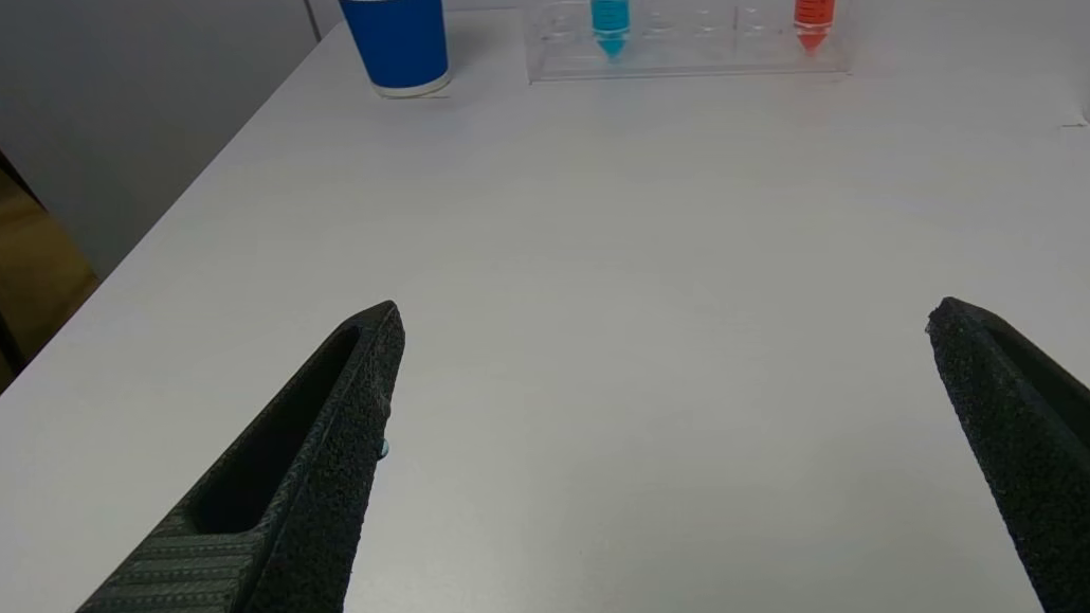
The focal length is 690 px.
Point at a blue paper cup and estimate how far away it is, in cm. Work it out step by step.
Location: (393, 18)
Opposite edges: (352, 32), (443, 24)
Span in pixels = sqrt((443 - 352)**2 + (32 - 24)**2) = 91 px
Physical span ~ 6.3 cm
Depth = focal length * physical span / span in pixels = 690 * 6.3 / 91 = 47.8 cm
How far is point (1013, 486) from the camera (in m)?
0.096
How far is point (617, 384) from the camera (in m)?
0.285
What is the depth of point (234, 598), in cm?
6.6
